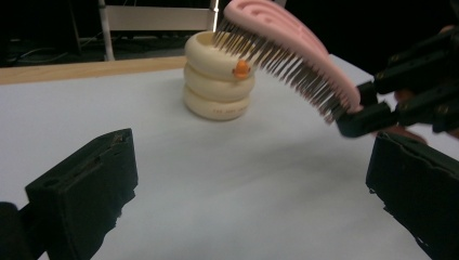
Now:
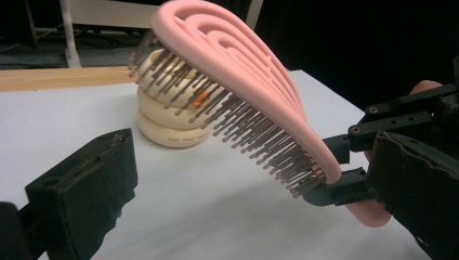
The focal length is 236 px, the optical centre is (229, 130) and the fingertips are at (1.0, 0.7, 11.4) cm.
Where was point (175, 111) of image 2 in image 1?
[220, 83]
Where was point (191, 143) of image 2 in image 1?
[233, 115]
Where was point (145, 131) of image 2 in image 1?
[191, 106]
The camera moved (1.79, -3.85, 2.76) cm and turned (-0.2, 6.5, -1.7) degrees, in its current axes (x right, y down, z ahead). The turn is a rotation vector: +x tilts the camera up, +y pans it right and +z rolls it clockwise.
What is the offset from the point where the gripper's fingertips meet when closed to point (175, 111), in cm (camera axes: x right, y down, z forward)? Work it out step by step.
In image 1: (220, 83)
Lens distortion: small
Corrected for the turn = (220, 83) rotated by (0.2, -6.5, 1.7) degrees = (194, 81)
Shift in y = 81 − 111 = -30 px
Pixels from centre = 81 − 130 = -49 px
Depth = (focal length × move down − pixels from centre × move ahead) ÷ shift = (236 × (-3.85) − (-49) × 2.76) ÷ (-30) = (-908.6 − (-135.24)) ÷ (-30) = -773.36 ÷ (-30) = 25.8 cm
Right of the camera = (x − centre x) × depth ÷ focal length = (175 − 229) × 25.8 ÷ 236 = -5.9 cm
Down from the camera = (y − centre y) × depth ÷ focal length = (111 − 130) × 25.8 ÷ 236 = -2.1 cm
Offset = (right, down, depth) − fingertips = (-5.9, -2.1, 25.8) − (1.0, 0.7, 11.4) = (-6.9, -2.8, 14.4) cm
Between the fingers? no
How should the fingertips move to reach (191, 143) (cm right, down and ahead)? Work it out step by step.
In image 1: (233, 115)
Lens distortion: small
Corrected for the turn = (233, 115) rotated by (0.2, -6.5, 1.7) degrees = (207, 114)
Shift in y = 114 − 143 = -29 px
Pixels from centre = 114 − 130 = -16 px
Depth = (focal length × move down − pixels from centre × move ahead) ÷ shift = (236 × (-3.85) − (-16) × 2.76) ÷ (-29) = (-908.6 − (-44.16)) ÷ (-29) = -864.44 ÷ (-29) = 29.8 cm
Right of the camera = (x − centre x) × depth ÷ focal length = (191 − 229) × 29.8 ÷ 236 = -4.8 cm
Down from the camera = (y − centre y) × depth ÷ focal length = (143 − 130) × 29.8 ÷ 236 = 1.6 cm
Offset = (right, down, depth) − fingertips = (-4.8, 1.6, 29.8) − (1.0, 0.7, 11.4) = (-5.8, 0.9, 18.4) cm
Between the fingers? no
